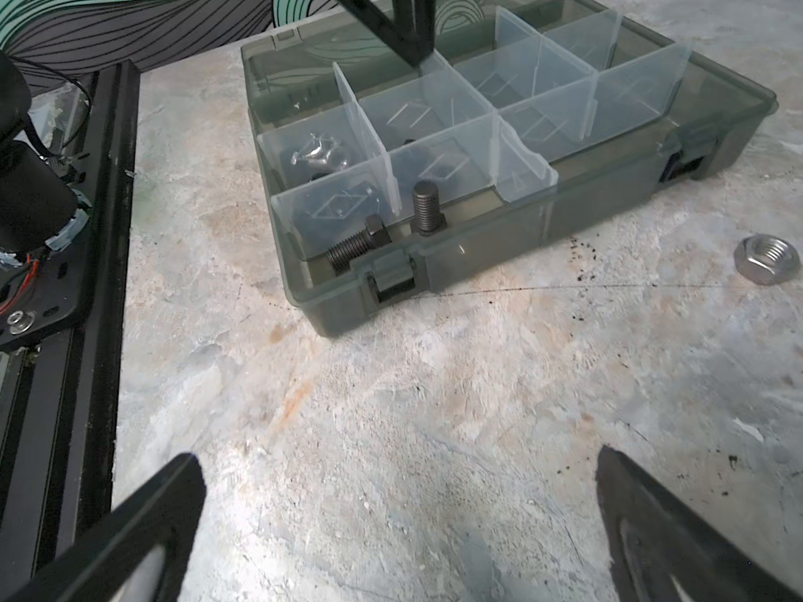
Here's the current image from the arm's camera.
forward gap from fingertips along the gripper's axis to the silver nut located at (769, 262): 12.0 cm
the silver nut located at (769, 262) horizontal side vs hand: Right
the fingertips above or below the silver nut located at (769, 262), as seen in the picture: Below
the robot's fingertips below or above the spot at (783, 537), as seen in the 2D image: Above
